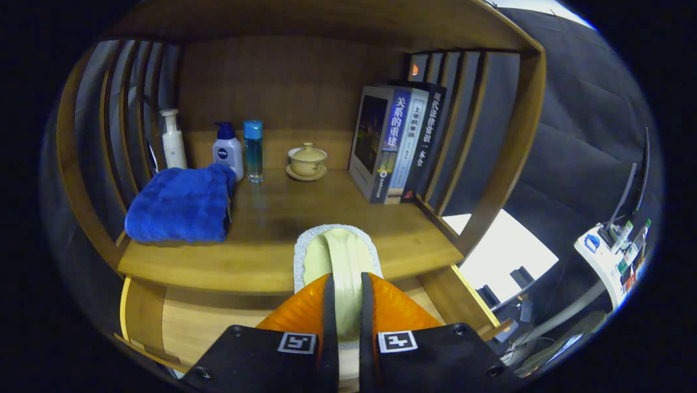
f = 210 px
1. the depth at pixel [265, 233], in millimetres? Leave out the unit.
295
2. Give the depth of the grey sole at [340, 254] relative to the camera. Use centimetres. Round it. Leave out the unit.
15
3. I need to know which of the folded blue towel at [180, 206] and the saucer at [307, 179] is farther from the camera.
saucer
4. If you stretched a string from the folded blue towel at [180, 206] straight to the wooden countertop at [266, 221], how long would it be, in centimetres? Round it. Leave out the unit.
14
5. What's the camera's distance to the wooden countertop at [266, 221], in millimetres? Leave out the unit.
320
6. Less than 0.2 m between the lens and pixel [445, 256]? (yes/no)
No.
